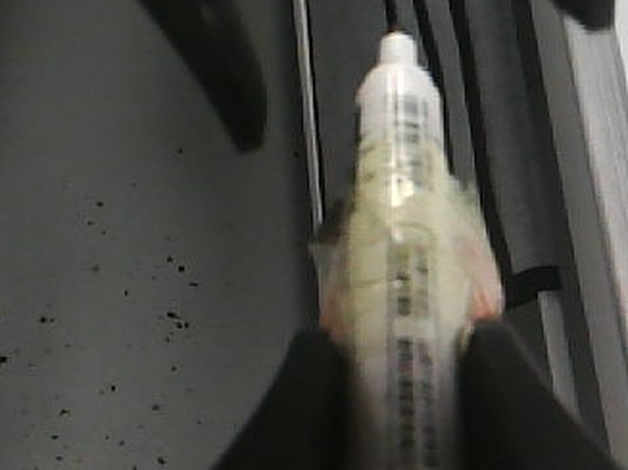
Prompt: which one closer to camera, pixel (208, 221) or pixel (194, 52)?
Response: Pixel (194, 52).

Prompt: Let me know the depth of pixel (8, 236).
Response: Depth: 110.1 centimeters.

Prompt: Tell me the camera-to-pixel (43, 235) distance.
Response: I'd say 111.1 centimeters.

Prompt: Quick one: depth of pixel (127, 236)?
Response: The camera is 113.4 centimeters from pixel (127, 236).

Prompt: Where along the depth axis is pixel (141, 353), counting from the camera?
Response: Pixel (141, 353) sits about 110.1 centimeters away.

